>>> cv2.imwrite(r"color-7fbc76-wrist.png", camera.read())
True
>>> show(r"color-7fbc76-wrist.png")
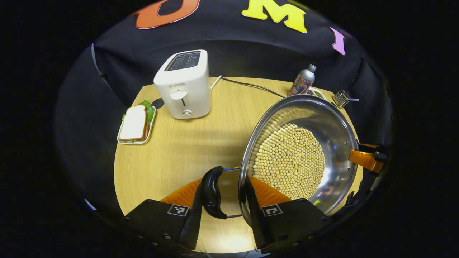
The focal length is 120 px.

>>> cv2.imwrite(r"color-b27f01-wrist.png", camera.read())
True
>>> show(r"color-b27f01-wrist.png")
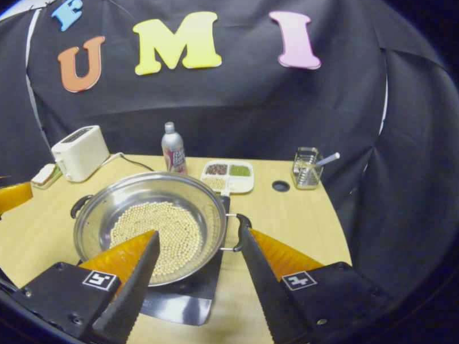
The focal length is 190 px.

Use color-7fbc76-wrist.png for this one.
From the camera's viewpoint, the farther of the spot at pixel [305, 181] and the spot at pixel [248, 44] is the spot at pixel [248, 44].
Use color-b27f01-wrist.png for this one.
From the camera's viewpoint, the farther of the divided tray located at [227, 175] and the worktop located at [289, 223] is the divided tray.
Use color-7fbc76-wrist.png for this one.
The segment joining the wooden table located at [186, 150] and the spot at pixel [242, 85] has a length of 33.5 centimetres.
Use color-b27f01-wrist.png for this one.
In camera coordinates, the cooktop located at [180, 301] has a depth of 20.3 centimetres.
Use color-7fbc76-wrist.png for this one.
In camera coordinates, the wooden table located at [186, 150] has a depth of 28.8 centimetres.
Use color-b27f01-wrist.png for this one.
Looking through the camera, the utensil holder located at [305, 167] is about 46.8 centimetres away.
